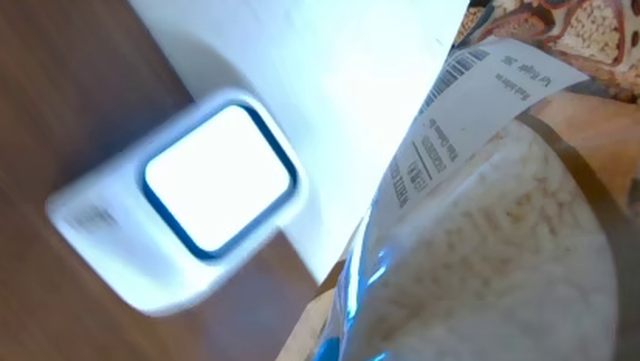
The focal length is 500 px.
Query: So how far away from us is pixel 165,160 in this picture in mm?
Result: Maybe 299 millimeters.
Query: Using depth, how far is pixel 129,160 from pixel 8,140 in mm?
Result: Around 80 millimeters, point to point.
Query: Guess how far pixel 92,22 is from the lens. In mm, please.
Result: Roughly 364 millimeters from the viewpoint.
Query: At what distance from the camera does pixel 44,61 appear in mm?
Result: It's about 335 millimeters away.
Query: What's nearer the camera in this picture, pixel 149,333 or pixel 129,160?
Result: Pixel 129,160 is closer.
